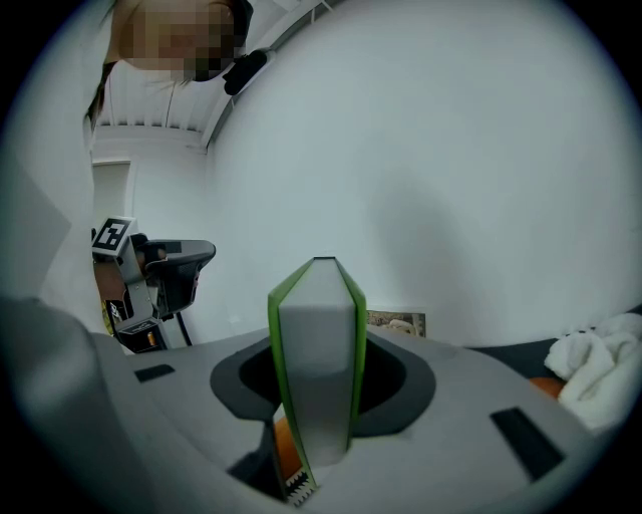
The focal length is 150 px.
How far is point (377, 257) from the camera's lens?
0.49 metres

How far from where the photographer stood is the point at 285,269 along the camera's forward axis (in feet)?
2.66

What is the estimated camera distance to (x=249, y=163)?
953 mm

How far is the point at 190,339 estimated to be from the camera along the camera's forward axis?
1.21 m

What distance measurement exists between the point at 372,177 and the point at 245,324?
164.7 cm

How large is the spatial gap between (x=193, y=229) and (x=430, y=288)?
2204 millimetres

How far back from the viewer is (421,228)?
0.39 metres

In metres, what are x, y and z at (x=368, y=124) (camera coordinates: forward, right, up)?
(0.434, 0.168, 0.465)

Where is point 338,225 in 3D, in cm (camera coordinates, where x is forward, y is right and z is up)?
(57.0, 6.4, 11.1)

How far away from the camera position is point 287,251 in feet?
2.56

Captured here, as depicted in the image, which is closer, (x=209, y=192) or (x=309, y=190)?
(x=309, y=190)

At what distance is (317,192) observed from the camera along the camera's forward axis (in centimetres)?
61.4

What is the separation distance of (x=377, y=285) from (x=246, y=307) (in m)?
1.23

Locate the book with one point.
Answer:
(317,341)

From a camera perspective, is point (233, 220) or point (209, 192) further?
point (209, 192)

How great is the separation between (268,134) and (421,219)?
1.00 m

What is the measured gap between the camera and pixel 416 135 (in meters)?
0.35

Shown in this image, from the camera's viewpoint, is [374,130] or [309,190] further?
[309,190]
